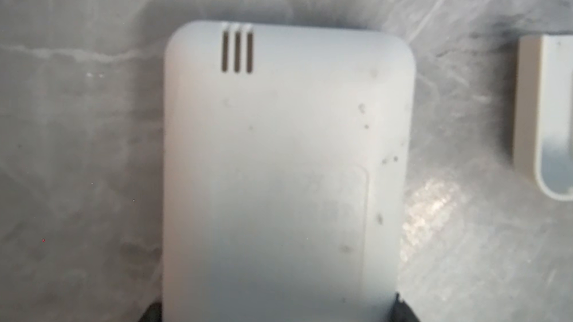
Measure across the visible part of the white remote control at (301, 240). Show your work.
Physical span ≈ 5.1 cm
Edges: (163, 237), (399, 243)
Span in pixels = √((399 - 163)² + (243 - 237)²) = 236 px
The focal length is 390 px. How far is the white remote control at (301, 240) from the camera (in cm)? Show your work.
Distance = focal length · physical span / span in pixels = 390 · 5.1 / 236 = 8.4 cm
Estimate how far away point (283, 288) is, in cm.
8.1
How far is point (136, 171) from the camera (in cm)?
9.5
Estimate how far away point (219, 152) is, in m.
0.08
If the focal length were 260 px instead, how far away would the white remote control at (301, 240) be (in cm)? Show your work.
Distance = focal length · physical span / span in pixels = 260 · 5.1 / 236 = 5.6 cm
